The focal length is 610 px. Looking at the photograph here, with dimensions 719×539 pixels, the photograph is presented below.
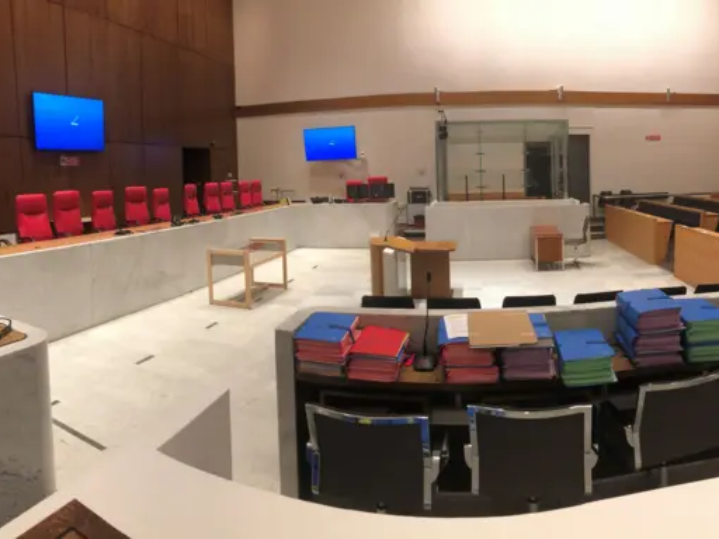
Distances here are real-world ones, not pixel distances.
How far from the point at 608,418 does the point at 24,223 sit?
6.38 metres

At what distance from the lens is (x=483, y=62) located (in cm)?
1359

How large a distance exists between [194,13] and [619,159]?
9.90 metres

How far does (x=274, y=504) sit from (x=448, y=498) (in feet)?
5.99

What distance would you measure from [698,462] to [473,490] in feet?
4.69

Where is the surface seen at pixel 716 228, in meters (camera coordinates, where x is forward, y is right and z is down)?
(9.09, 5.24, -0.61)

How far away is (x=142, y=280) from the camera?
22.9 feet

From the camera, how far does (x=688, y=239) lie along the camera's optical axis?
323 inches

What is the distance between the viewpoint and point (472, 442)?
246 centimetres

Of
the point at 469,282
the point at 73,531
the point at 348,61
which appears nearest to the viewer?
the point at 73,531

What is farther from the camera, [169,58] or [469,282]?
[169,58]

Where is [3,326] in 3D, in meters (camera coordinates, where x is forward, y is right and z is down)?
(3.03, -1.77, 0.28)

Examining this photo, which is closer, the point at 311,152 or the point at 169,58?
the point at 169,58

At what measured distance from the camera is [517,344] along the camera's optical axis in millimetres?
2599

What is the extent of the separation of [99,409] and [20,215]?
3615 mm

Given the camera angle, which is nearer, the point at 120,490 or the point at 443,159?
the point at 120,490

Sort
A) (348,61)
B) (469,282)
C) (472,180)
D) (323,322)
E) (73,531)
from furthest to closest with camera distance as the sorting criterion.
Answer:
(348,61)
(472,180)
(469,282)
(323,322)
(73,531)

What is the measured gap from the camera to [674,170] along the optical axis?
14.3 metres

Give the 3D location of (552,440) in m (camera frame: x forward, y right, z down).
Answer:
(2.36, 0.74, 0.65)

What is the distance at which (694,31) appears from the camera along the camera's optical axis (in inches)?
541

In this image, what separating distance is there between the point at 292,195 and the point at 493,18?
6008mm

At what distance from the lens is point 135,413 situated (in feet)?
13.6

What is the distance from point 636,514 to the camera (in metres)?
1.08
